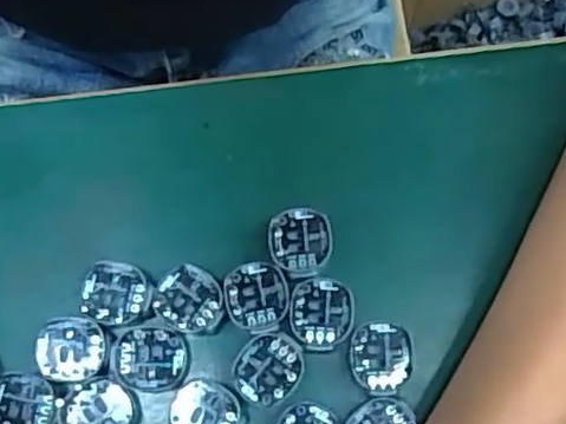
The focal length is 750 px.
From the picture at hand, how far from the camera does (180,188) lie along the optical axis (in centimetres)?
31.5

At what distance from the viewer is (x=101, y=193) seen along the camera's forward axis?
1.032 feet

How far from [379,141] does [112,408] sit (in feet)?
0.503

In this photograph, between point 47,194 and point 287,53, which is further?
point 287,53

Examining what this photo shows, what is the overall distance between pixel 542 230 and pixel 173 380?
151 millimetres

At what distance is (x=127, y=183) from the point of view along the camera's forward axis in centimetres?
31.6

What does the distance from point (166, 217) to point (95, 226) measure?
0.029m

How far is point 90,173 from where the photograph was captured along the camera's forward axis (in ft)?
1.043

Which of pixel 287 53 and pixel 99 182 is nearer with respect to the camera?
pixel 99 182

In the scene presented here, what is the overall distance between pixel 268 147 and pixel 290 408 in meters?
0.108

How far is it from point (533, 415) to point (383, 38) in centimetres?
36.6

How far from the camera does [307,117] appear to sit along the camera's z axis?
320 mm

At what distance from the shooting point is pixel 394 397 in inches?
11.18

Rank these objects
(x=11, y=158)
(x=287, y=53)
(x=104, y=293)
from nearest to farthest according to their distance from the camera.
(x=104, y=293)
(x=11, y=158)
(x=287, y=53)

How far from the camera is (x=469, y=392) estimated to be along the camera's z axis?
257 mm

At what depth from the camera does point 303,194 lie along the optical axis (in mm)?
310

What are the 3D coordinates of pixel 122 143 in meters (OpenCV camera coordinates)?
(-0.069, -0.029, 0.321)

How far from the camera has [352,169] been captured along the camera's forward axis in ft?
1.031

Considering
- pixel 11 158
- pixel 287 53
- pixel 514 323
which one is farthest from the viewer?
pixel 287 53

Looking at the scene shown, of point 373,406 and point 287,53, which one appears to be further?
point 287,53

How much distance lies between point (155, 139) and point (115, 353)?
9.2 centimetres

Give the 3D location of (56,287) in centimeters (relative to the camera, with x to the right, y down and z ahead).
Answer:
(-9.2, 3.1, 30.4)

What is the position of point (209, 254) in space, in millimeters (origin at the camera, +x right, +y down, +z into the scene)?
(-30, 17, 303)
